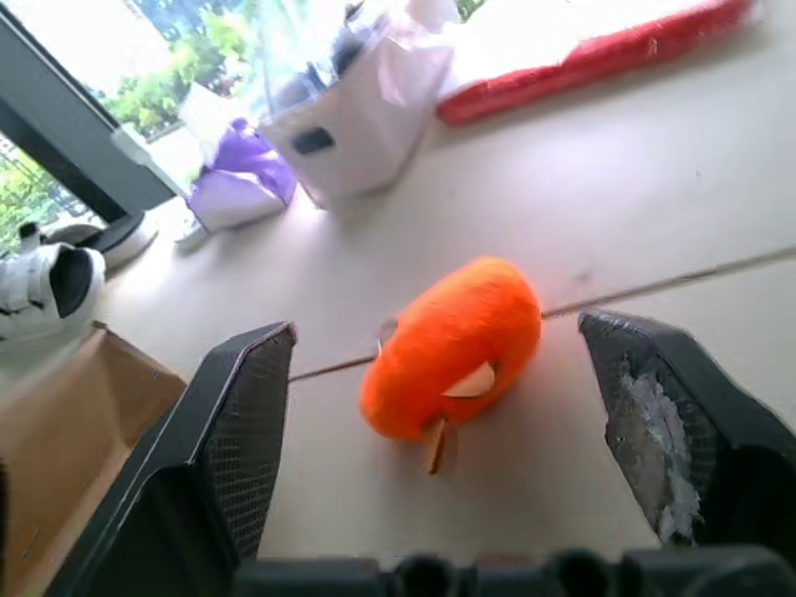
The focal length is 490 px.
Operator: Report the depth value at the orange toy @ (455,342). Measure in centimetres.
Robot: 18.1 cm
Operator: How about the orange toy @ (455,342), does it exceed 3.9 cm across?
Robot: Yes
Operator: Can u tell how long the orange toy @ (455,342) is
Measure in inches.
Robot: 3.4 in
